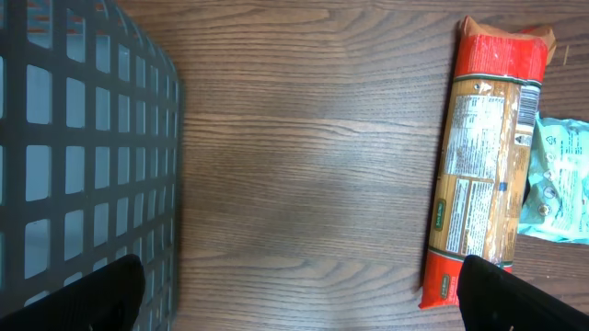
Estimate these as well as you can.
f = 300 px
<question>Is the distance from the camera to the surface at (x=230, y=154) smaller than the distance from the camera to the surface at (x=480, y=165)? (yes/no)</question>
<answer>no</answer>
